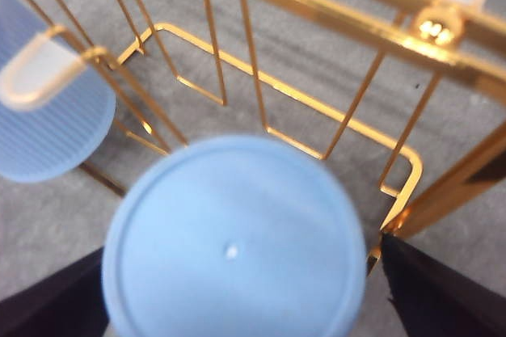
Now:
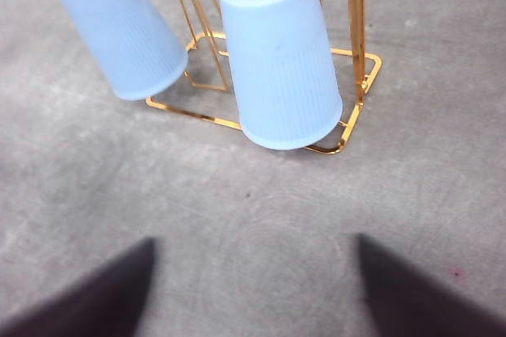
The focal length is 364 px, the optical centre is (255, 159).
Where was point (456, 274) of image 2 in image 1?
out of view
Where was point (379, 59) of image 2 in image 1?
[419, 164]
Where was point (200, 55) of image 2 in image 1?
[150, 67]
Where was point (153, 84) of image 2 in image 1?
[41, 168]
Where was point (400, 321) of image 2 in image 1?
on the gripper
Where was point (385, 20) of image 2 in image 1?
[442, 81]
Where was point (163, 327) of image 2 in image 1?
on the gripper
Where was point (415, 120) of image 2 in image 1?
hidden
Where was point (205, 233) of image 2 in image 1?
out of view
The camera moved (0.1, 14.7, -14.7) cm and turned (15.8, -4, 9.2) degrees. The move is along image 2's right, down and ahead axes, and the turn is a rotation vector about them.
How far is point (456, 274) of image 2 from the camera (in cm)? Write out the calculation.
Match in image 1: out of view, so can't triangulate
Estimated depth ~ 23.6 cm
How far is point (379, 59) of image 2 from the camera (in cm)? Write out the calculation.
Match in image 1: (419, 164)
Lens distortion: small
Without the rotation = (419, 164) rotated by (-15.8, 4, -9.2) degrees = (464, 238)
Disparity in y = 238 - 59 = 179 px
Pixels from centre = 238 - 159 = 79 px
Depth = (focal length * move down - pixels from centre * move ahead) / disparity = (364 * 14.7 - 79 * (-14.7)) / 179 = (5350.8 - (-1161.3)) / 179 = 6512.1 / 179 = 36.4 cm
